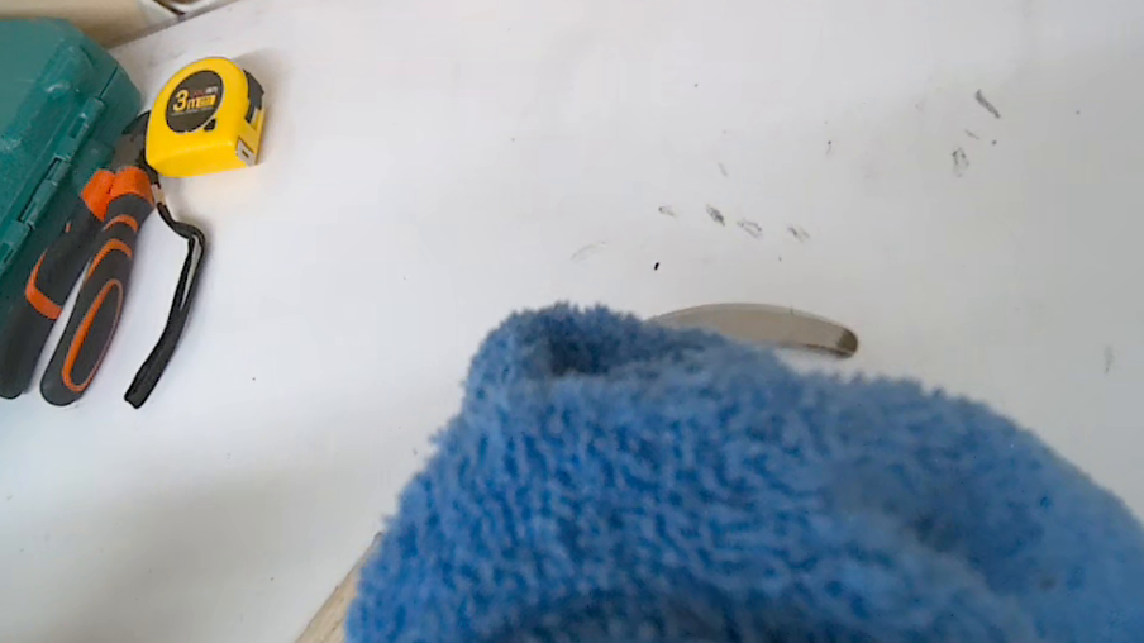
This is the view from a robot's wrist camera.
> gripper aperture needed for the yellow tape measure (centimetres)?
Maybe 6.0 centimetres.
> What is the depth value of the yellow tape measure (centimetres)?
Close to 42.5 centimetres.
